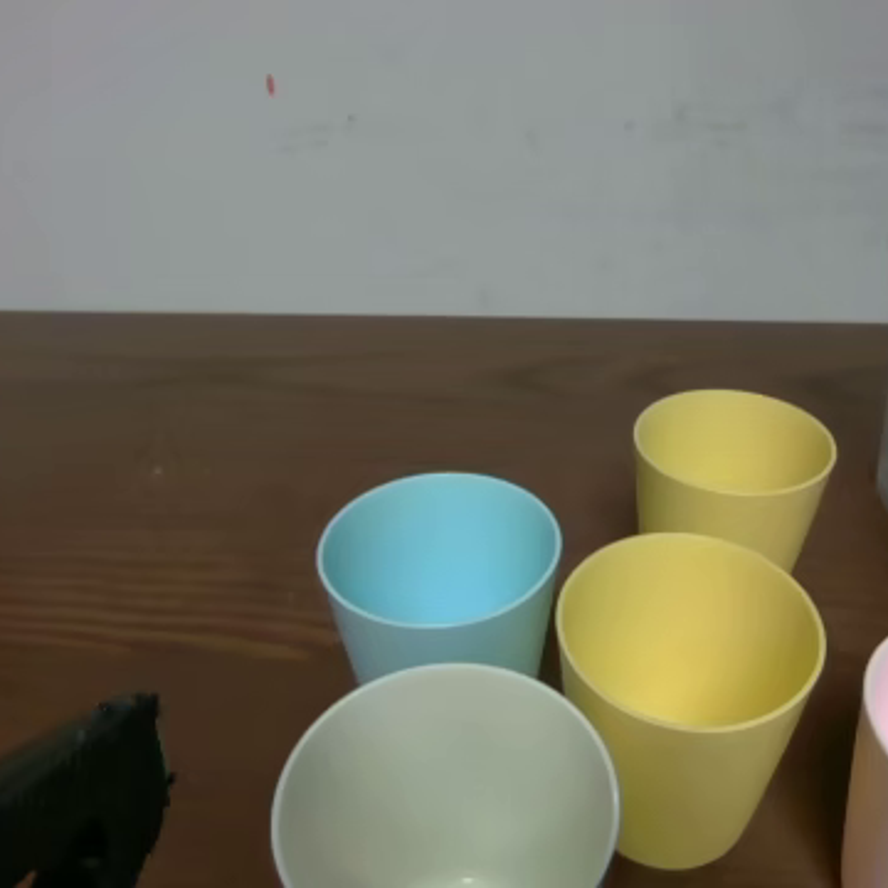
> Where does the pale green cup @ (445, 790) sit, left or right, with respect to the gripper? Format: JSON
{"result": "left"}
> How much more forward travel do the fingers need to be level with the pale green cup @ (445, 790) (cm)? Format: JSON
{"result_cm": 8.4}
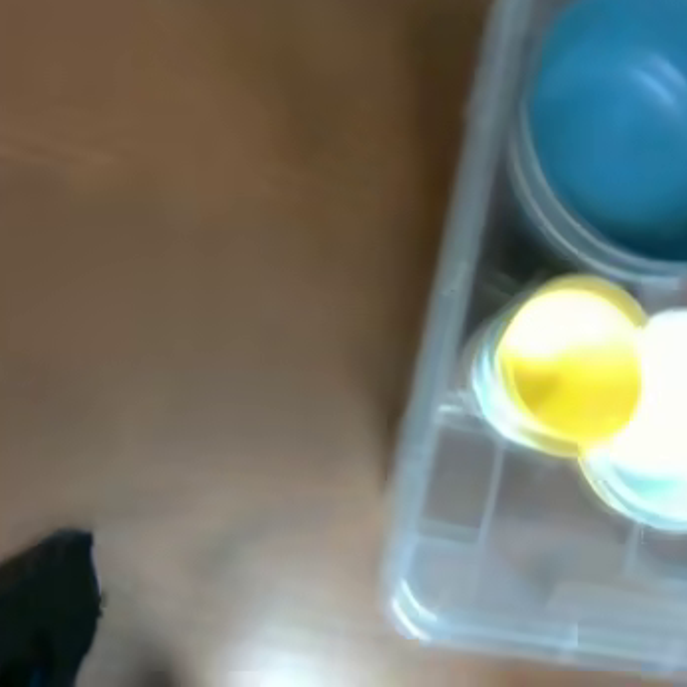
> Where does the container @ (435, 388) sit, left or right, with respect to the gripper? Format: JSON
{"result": "right"}
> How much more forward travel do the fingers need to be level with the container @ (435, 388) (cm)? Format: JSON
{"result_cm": 28.7}
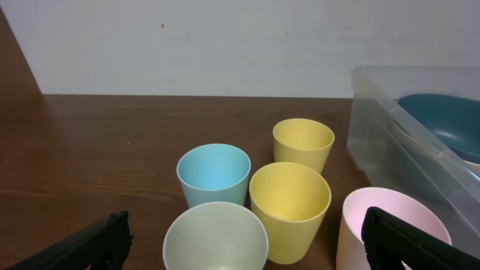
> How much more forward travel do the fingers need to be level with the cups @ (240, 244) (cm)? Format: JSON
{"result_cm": 8.4}
